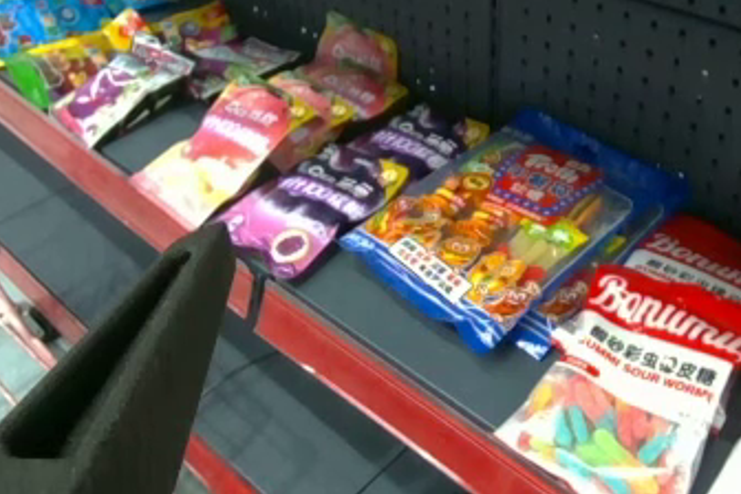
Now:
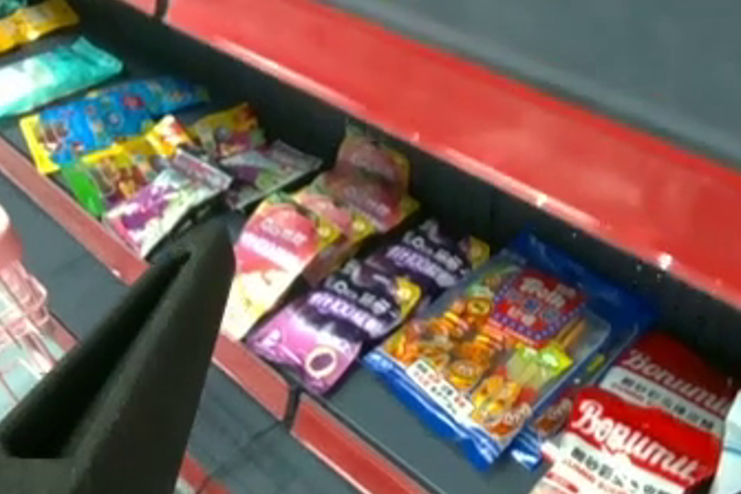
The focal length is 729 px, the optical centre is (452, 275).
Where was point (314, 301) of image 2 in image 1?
[284, 185]
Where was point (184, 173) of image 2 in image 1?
[142, 60]
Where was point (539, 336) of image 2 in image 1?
[548, 212]
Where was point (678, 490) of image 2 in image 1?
[724, 367]
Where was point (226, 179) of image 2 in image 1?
[188, 65]
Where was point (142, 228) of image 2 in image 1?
[91, 115]
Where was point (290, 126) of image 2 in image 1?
[265, 24]
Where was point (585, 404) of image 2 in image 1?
[605, 279]
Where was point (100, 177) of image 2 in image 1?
[47, 68]
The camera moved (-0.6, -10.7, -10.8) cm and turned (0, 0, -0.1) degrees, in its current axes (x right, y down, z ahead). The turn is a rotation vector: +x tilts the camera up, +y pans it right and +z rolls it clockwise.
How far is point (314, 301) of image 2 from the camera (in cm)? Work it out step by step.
Match in image 1: (284, 185)
Lens distortion: small
Corrected for the turn = (284, 185) rotated by (0, 0, 0.1) degrees = (284, 185)
Disparity in y = 185 − 301 = -116 px
Pixels from centre = 185 − 275 = -90 px
Depth = (focal length × move down − pixels from centre × move ahead) / disparity = (729 × (-10.7) − (-90) × (-10.8)) / (-116) = (-7800.3 − 972) / (-116) = -8772.3 / (-116) = 75.6 cm
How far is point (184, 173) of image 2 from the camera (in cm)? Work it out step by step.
Match in image 1: (142, 60)
Lens distortion: small
Corrected for the turn = (142, 60) rotated by (0, 0, 0.1) degrees = (142, 59)
Disparity in y = 59 − 173 = -114 px
Pixels from centre = 59 − 275 = -216 px
Depth = (focal length × move down − pixels from centre × move ahead) / disparity = (729 × (-10.7) − (-216) × (-10.8)) / (-114) = (-7800.3 − 2332.8) / (-114) = -10133.1 / (-114) = 88.9 cm
